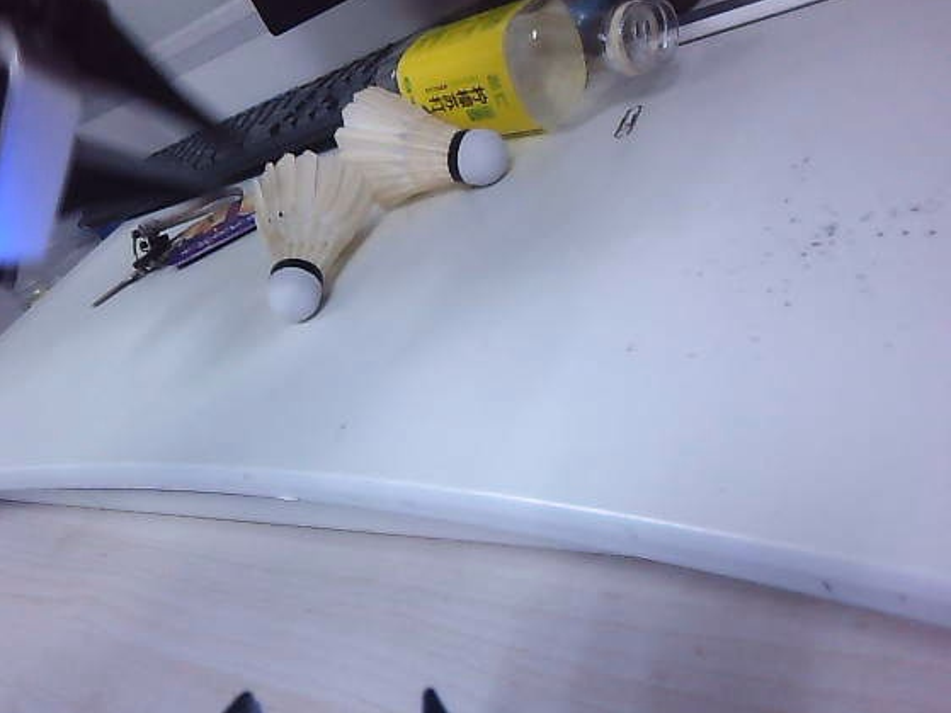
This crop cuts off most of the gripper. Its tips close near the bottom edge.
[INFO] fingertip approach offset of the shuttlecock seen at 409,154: 34 centimetres.
